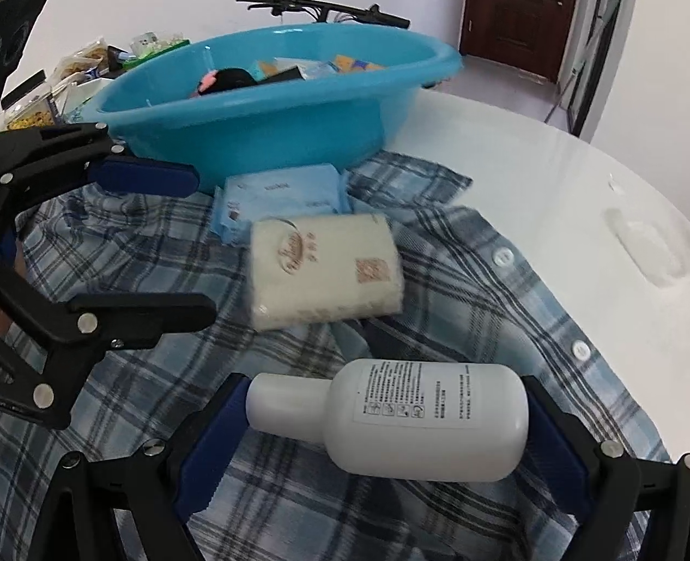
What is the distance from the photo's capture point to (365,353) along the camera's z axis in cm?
15.9

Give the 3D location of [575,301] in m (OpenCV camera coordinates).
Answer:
(0.149, 0.014, 0.181)

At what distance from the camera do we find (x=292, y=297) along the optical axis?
0.155 m

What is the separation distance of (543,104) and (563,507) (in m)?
3.217

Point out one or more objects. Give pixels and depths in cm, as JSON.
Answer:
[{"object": "white bottle", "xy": [413, 419], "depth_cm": 8.3}, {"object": "basin", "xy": [283, 121], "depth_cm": 17.7}, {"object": "plaid shirt", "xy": [326, 519], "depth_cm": 10.9}, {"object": "bicycle handlebar", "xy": [321, 7], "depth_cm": 68.4}]

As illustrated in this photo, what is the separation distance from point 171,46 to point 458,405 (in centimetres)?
63.7

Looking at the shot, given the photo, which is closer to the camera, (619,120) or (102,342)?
(102,342)

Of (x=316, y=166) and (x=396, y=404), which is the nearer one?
(x=396, y=404)

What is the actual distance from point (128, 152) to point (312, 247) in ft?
0.353

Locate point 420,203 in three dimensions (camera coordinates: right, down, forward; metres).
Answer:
(0.053, -0.055, 0.228)

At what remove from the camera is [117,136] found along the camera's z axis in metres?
0.148

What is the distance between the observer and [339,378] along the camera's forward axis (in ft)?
0.322

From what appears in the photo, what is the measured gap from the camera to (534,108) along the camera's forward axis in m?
2.197

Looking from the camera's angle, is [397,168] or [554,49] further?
[554,49]

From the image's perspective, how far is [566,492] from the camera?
57mm

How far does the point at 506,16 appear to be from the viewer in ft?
8.226

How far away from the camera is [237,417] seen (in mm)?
99

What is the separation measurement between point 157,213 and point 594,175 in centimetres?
42.2
